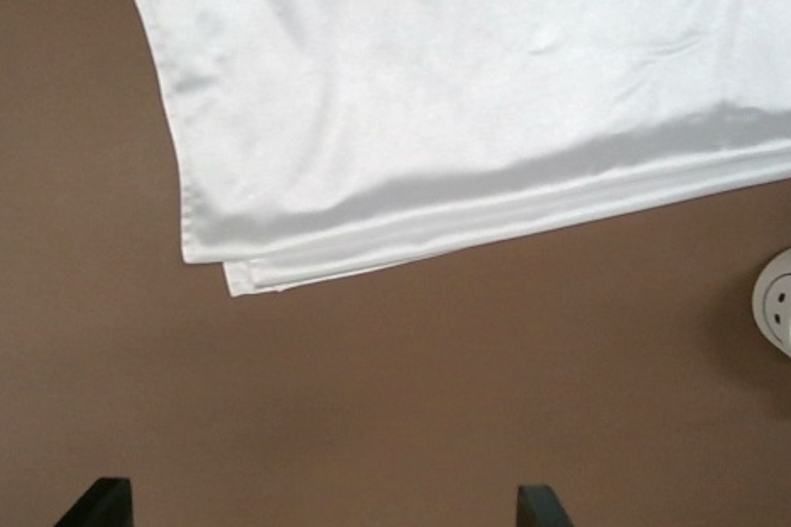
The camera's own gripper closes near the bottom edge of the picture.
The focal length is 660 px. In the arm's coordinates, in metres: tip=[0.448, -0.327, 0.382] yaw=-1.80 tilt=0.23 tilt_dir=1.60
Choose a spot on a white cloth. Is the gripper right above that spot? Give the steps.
White cloth: pixel (531, 39)
Where the gripper would land: (459, 275)
Gap right in the picture ≈ 0.054 m
Gap up in the picture ≈ 0.181 m
Picture right, in the arm's axes = (cos(yaw), sin(yaw)) = (cos(-1.80), sin(-1.80)) = (-0.227, -0.974)
Picture up, in the arm's axes = (-sin(yaw), cos(yaw)) = (0.974, -0.227)
Move = gap right × picture right + gap up × picture up = 0.054 × (-0.227, -0.974) + 0.181 × (0.974, -0.227) = (0.164, -0.094) m
Target = tip + move = (0.448, -0.327) + (0.164, -0.094) = (0.612, -0.421) m
Length of the move = √(0.164² + (-0.094)²) = 0.189 m
Lined up (within 0.02 m)? 0.189 ≥ 0.02, so no
